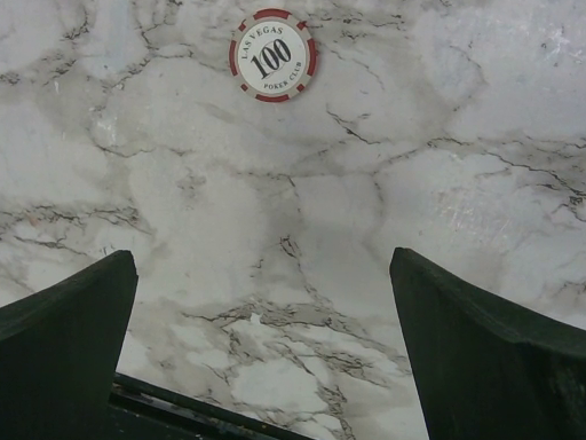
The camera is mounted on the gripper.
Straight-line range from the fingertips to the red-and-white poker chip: ten centimetres.
